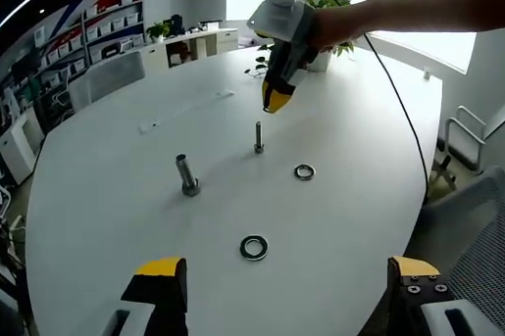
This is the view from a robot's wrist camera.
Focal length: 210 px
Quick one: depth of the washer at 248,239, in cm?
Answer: It's about 25.4 cm away.
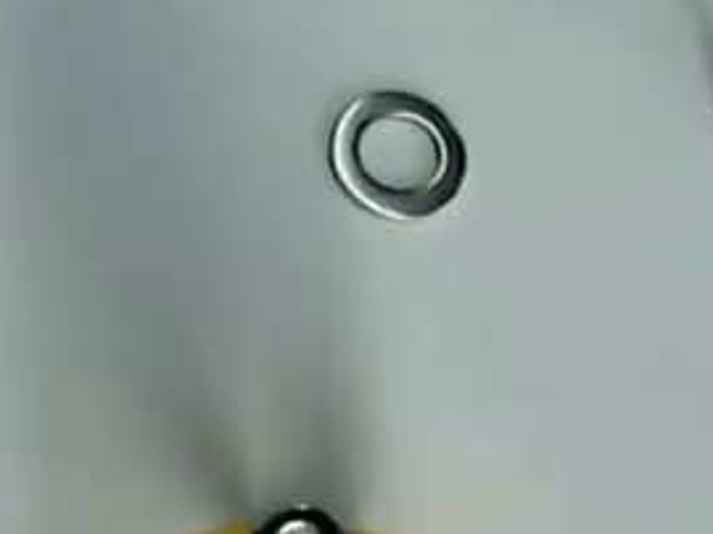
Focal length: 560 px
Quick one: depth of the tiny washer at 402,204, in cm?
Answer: It's about 13.2 cm away.
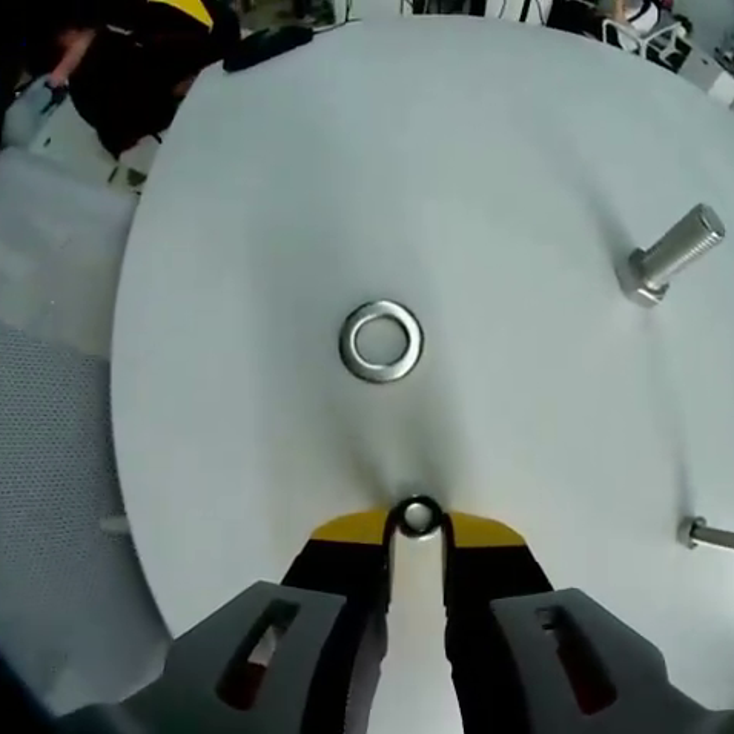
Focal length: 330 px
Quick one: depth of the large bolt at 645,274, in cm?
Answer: It's about 12.3 cm away.
